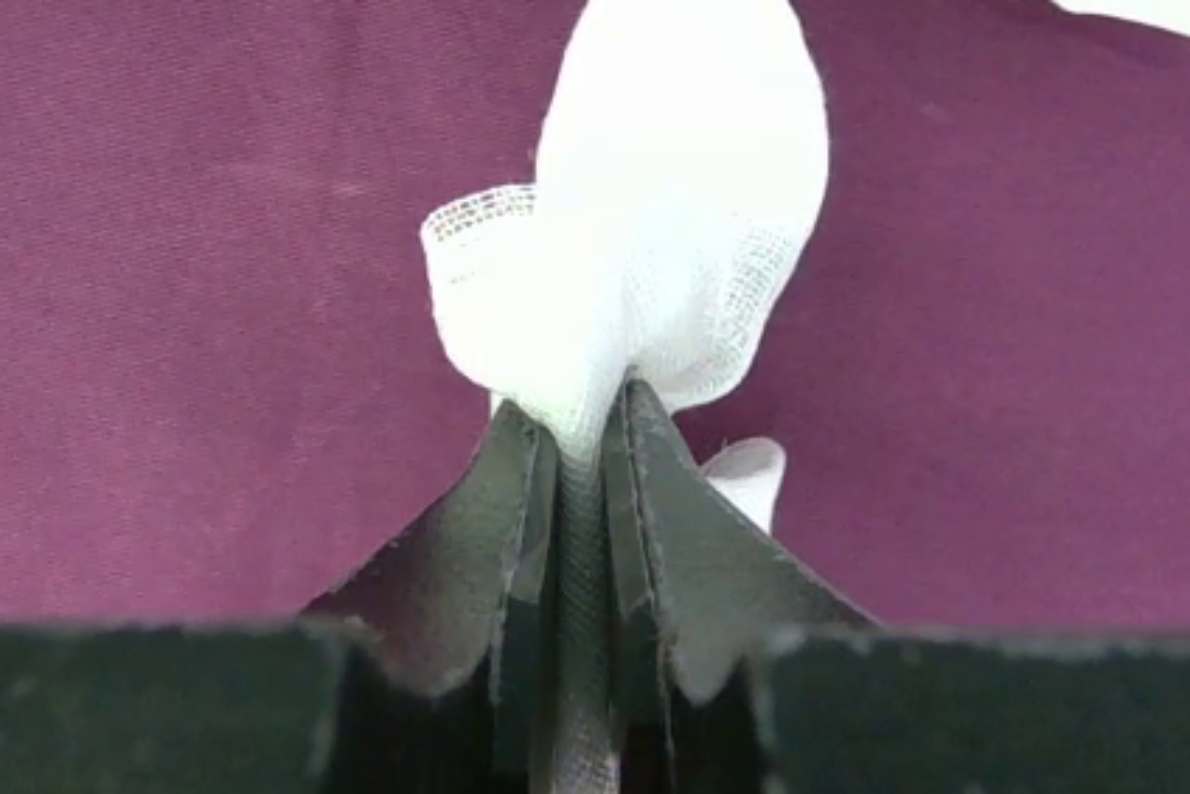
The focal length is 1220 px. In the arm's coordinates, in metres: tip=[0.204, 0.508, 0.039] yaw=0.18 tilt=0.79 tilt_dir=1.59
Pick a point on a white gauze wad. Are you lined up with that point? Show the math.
White gauze wad: at (616, 265)
Going straight down, the gripper lands at: (559, 367)
Error right in the image: about 0.000 m
Error up in the image: about 0.019 m
Image right, in the arm's axes = (cos(yaw), sin(yaw)) = (cos(0.18), sin(0.18)) = (0.984, 0.179)
Image up, in the arm's axes = (-sin(yaw), cos(yaw)) = (-0.179, 0.984)
Move = error right * image right + error up * image up = 0.000 * (0.984, 0.179) + 0.019 * (-0.179, 0.984) = (-0.003, 0.019) m
Goal = tip + move = (0.204, 0.508) + (-0.003, 0.019) = (0.201, 0.527) m
Distance to move = sqrt((-0.003)^2 + 0.019^2) = 0.019 m
Lined up (within 0.02 m)? 0.019 < 0.02, so yes
